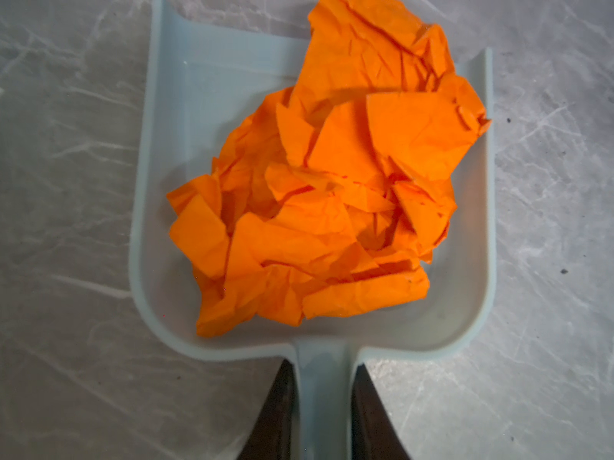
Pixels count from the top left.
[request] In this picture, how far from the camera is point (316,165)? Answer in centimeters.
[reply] 8.7 centimetres.
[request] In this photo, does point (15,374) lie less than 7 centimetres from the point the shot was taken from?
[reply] No.
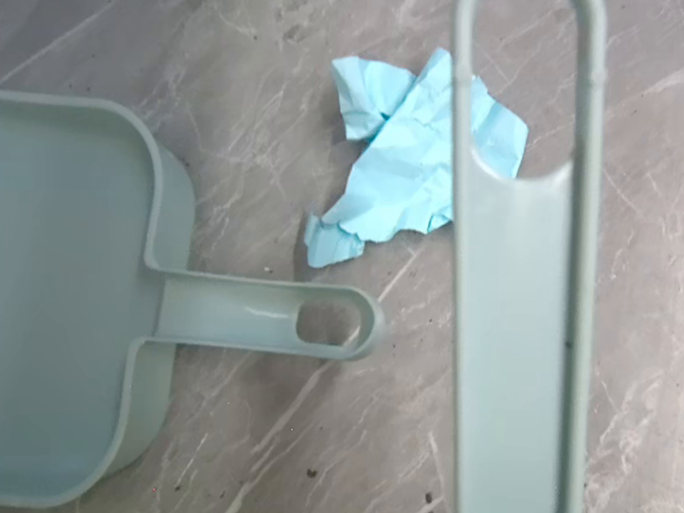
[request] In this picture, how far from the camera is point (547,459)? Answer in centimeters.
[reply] 8.0 centimetres.
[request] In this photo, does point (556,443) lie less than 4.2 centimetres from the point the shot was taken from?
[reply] No.
